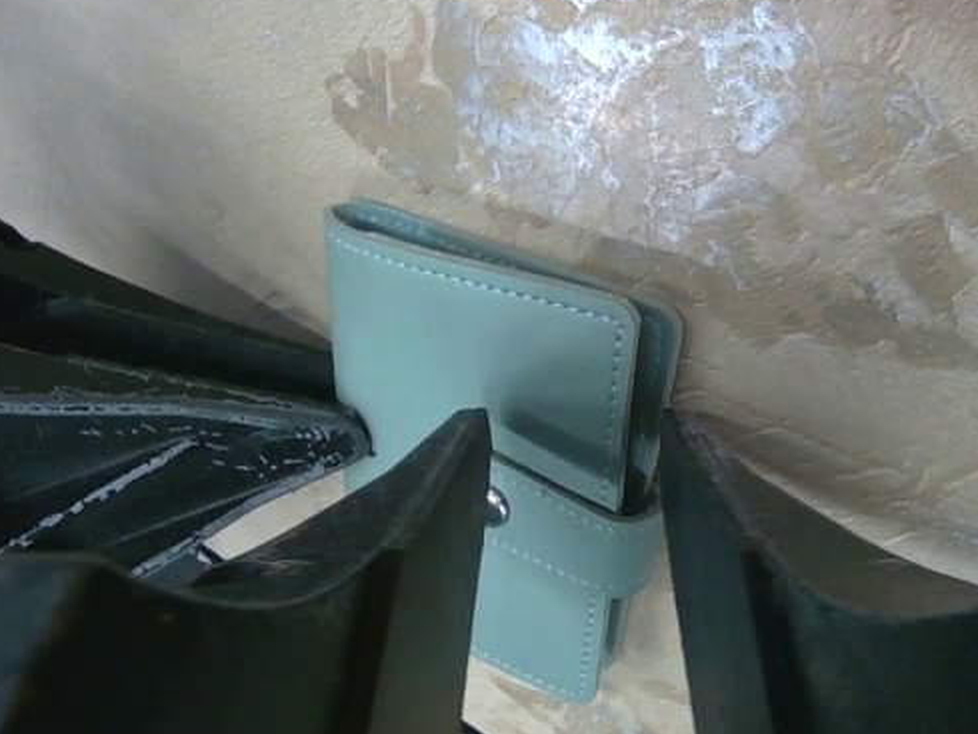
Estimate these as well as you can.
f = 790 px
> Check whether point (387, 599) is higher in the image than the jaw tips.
no
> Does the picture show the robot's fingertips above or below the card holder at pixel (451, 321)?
below
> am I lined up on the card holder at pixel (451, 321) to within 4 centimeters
yes
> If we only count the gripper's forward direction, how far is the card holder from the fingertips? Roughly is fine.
2 centimeters
